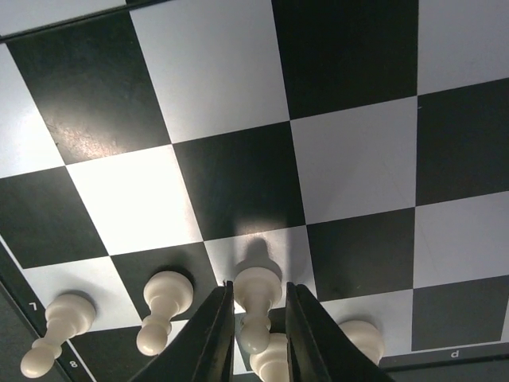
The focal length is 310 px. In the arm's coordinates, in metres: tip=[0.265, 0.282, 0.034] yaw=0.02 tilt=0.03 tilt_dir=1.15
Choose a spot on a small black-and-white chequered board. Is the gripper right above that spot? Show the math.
Small black-and-white chequered board: at (320, 142)
Going straight down, the gripper lands at: (260, 300)
Gap right in the picture ≈ 0.016 m
Gap up in the picture ≈ 0.048 m
Picture right, in the arm's axes = (cos(yaw), sin(yaw)) = (cos(0.02), sin(0.02)) = (1.000, 0.020)
Picture up, in the arm's axes = (-sin(yaw), cos(yaw)) = (-0.020, 1.000)
Move = gap right · picture right + gap up · picture up = 0.016 · (1.000, 0.020) + 0.048 · (-0.020, 1.000) = (0.015, 0.048) m
Goal = tip + move = (0.265, 0.282) + (0.015, 0.048) = (0.280, 0.330) m
Length of the move = √(0.015² + 0.048²) = 0.050 m
Lined up (within 0.02 m)? 0.050 ≥ 0.02, so no
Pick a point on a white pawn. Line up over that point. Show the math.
White pawn: at (69, 314)
Going straight down, the gripper lands at: (260, 300)
Gap right in the picture ≈ -0.064 m
Gap up in the picture ≈ -0.009 m
Picture right, in the arm's axes = (cos(yaw), sin(yaw)) = (cos(0.02), sin(0.02)) = (1.000, 0.020)
Picture up, in the arm's axes = (-sin(yaw), cos(yaw)) = (-0.020, 1.000)
Move = gap right · picture right + gap up · picture up = -0.064 · (1.000, 0.020) + (-0.009) · (-0.020, 1.000) = (-0.064, -0.010) m
Goal = tip + move = (0.265, 0.282) + (-0.064, -0.010) = (0.201, 0.272) m
Length of the move = √((-0.064)² + (-0.010)²) = 0.065 m
Lined up already (within 0.02 m)? 0.065 ≥ 0.02, so no
